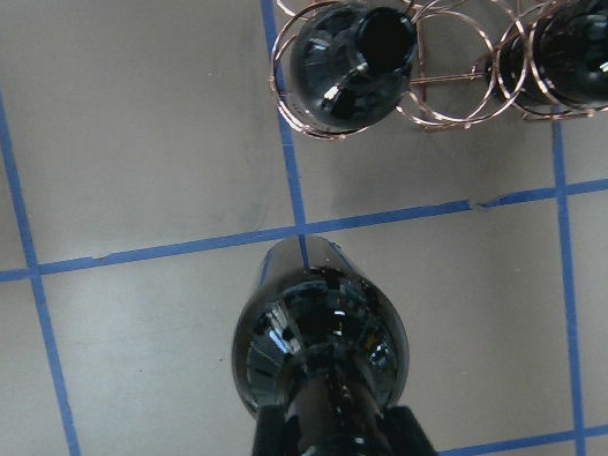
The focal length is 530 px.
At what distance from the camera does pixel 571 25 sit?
322mm

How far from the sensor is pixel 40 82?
45.7cm

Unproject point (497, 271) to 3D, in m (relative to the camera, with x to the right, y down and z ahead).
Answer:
(0.178, 0.040, 0.492)

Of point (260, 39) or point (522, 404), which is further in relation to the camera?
point (522, 404)

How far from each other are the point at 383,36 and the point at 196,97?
0.916 feet

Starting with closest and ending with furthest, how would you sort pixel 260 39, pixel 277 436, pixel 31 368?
1. pixel 277 436
2. pixel 260 39
3. pixel 31 368

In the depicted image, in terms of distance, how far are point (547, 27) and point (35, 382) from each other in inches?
20.10

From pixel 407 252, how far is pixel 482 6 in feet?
0.72

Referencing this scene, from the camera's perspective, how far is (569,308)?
49.8 cm

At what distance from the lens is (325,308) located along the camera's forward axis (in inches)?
7.66

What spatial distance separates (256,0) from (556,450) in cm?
50.4

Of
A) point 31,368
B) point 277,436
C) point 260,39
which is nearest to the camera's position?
point 277,436

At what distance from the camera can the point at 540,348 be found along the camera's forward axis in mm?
502

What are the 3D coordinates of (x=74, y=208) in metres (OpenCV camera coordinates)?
(-0.203, -0.017, 0.471)

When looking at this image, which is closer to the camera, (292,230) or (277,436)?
(277,436)

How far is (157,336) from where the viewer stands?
1.603ft

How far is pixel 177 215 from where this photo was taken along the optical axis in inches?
18.70

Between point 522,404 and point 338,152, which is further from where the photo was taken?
point 522,404

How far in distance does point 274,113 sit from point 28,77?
21.2 centimetres

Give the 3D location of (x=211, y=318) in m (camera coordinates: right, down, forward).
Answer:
(-0.085, 0.083, 0.488)

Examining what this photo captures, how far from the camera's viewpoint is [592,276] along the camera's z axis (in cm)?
49.5

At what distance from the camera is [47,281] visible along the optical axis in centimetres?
47.8

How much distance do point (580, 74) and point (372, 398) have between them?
0.872ft
